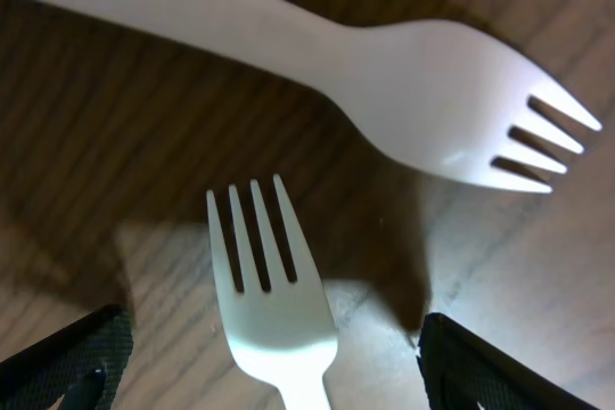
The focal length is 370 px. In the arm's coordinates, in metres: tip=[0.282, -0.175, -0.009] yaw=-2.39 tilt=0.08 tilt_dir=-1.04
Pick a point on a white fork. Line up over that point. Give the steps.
White fork: at (279, 328)
Going straight down, the gripper lands at: (271, 338)
Gap right in the image ≈ 0.002 m
Gap up in the image ≈ 0.005 m
Image right, in the arm's axes = (cos(yaw), sin(yaw)) = (cos(-2.39), sin(-2.39)) = (-0.731, -0.683)
Image up, in the arm's axes = (-sin(yaw), cos(yaw)) = (0.683, -0.731)
Move = gap right · image right + gap up · image up = 0.002 · (-0.731, -0.683) + 0.005 · (0.683, -0.731) = (0.002, -0.005) m
Goal = tip + move = (0.282, -0.175) + (0.002, -0.005) = (0.284, -0.180) m
Length of the move = √(0.002² + (-0.005)²) = 0.005 m
Lined up to begin with (within 0.02 m)? 0.005 < 0.02, so yes
